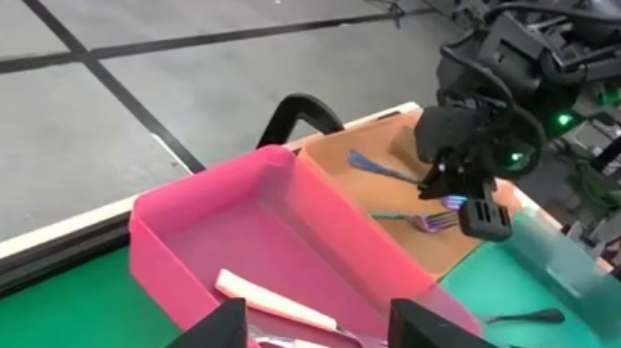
Question: Sideways, where's the pink bin at (x=253, y=219) compared to the fingertips? A rough figure will do.
Answer: Maybe 3 cm left.

Question: Question for the scene: gripper goes 18 cm ahead in its facing direction — is the pink bin at (x=253, y=219) still beyond it? True or false?
Answer: true

